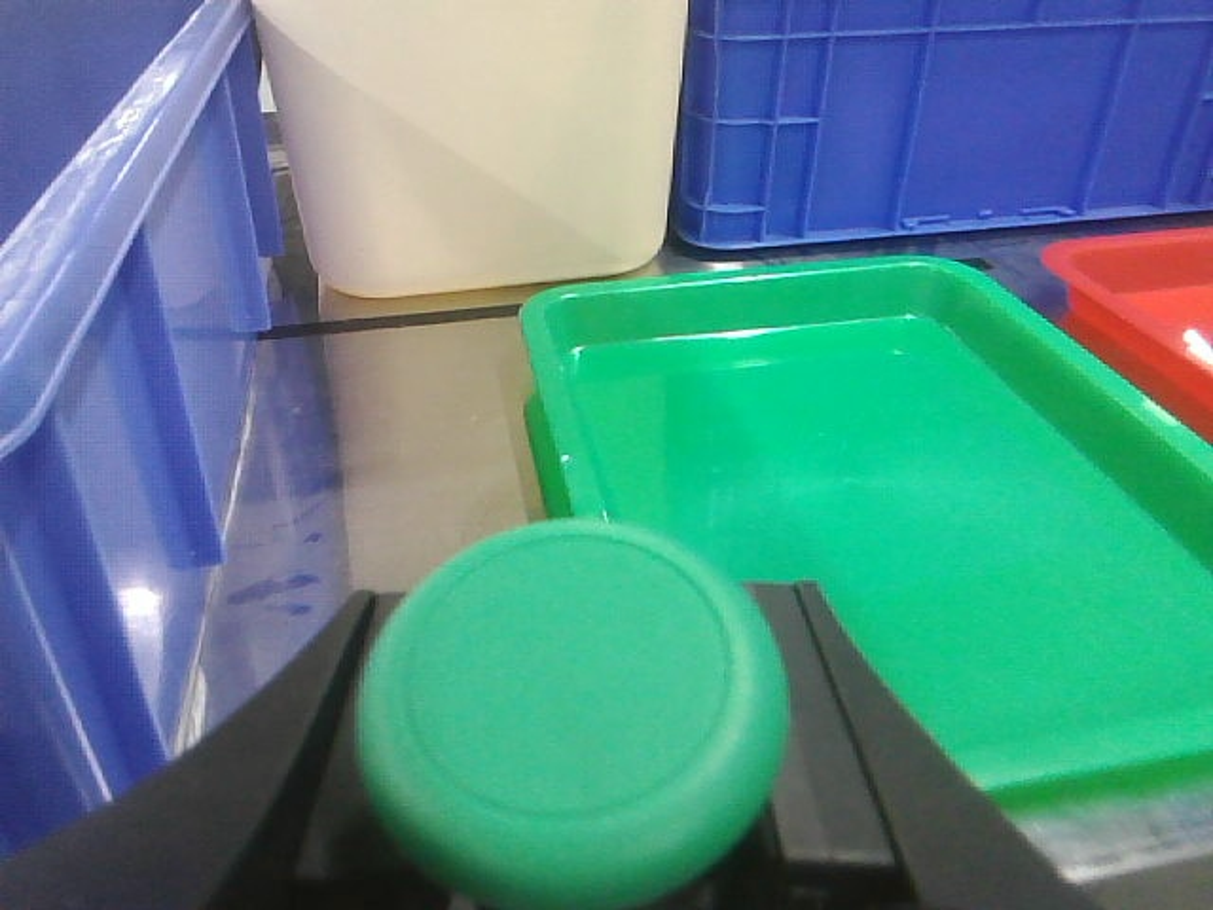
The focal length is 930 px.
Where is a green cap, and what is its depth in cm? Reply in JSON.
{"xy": [575, 702], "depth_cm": 7.5}
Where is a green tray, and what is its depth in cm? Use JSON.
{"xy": [874, 427], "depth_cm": 44.2}
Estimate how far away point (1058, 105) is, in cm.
59.8
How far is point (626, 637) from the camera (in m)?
0.080
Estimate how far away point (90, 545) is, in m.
0.218
